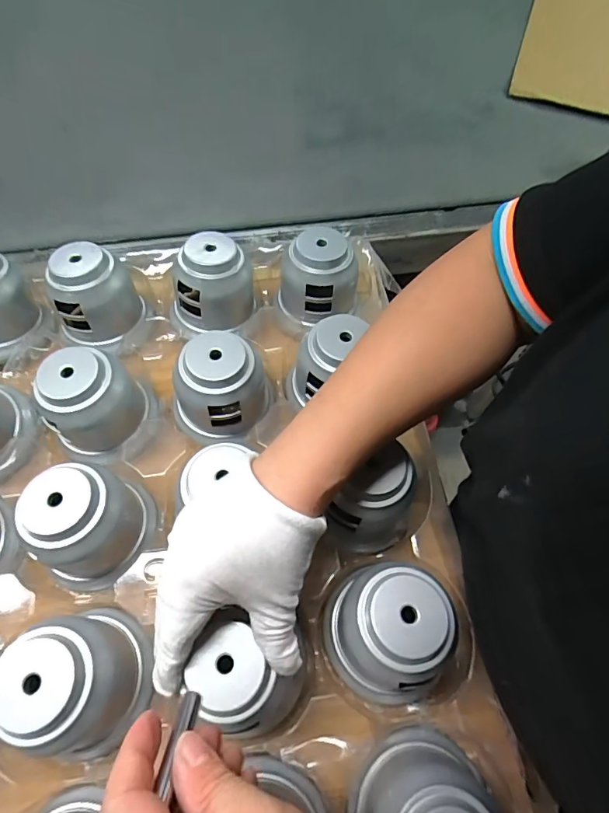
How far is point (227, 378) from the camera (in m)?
0.36
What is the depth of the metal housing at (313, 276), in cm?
44.6
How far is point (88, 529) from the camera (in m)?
0.30
